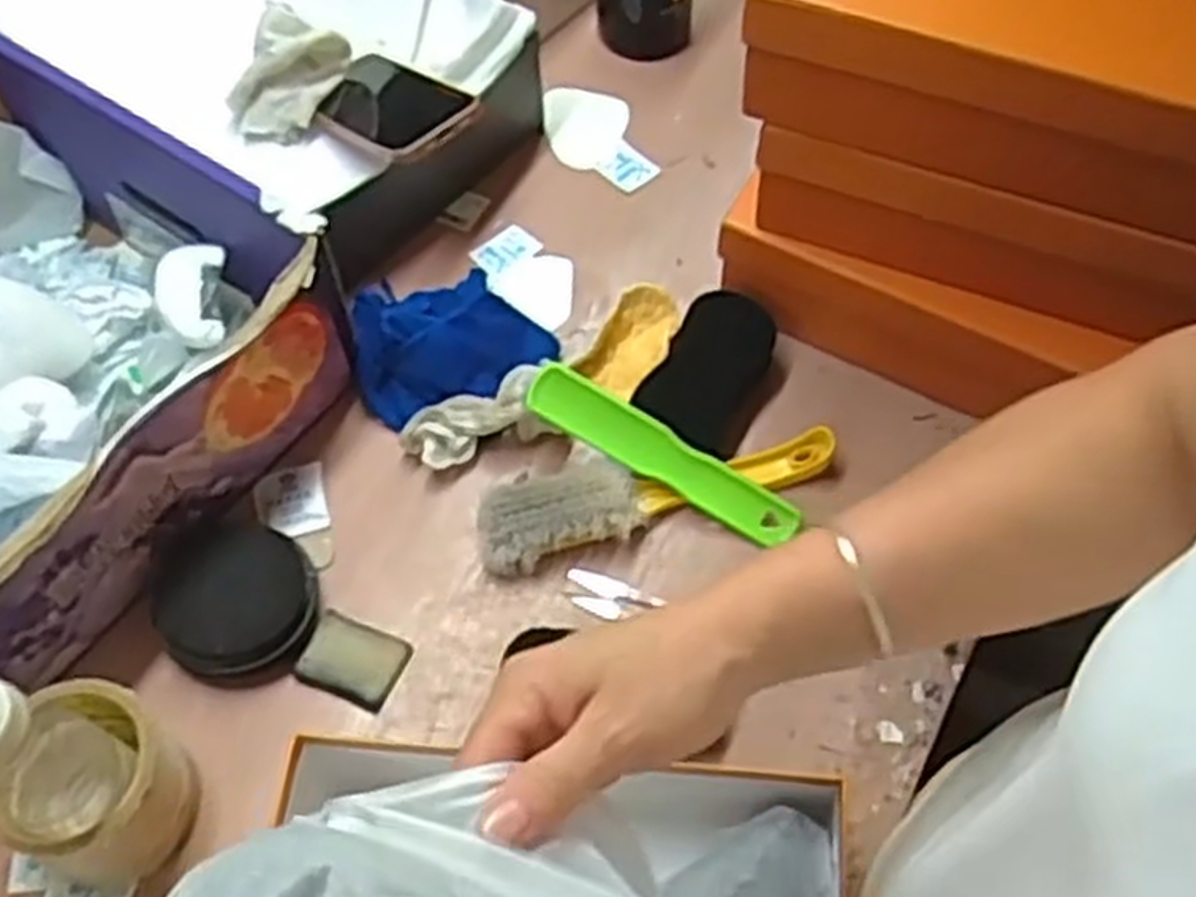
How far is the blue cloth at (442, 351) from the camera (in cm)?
81.7
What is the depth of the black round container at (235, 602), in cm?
72.1
